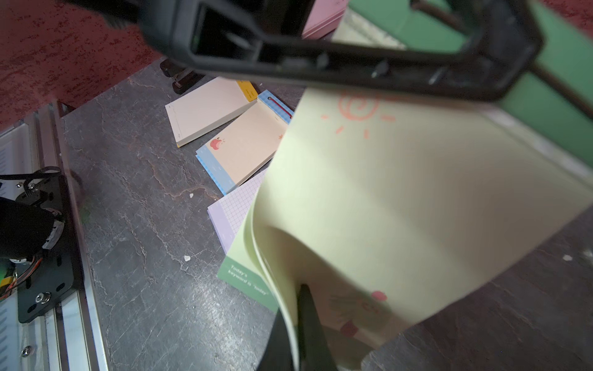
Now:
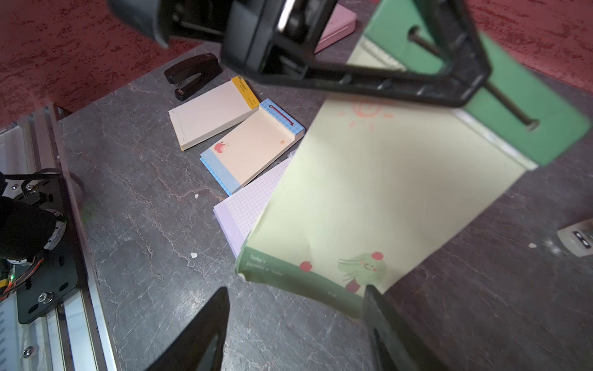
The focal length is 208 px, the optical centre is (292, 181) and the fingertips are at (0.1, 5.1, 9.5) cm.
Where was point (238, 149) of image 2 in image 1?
[235, 145]
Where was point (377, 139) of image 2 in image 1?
[374, 149]
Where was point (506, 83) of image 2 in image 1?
[567, 63]
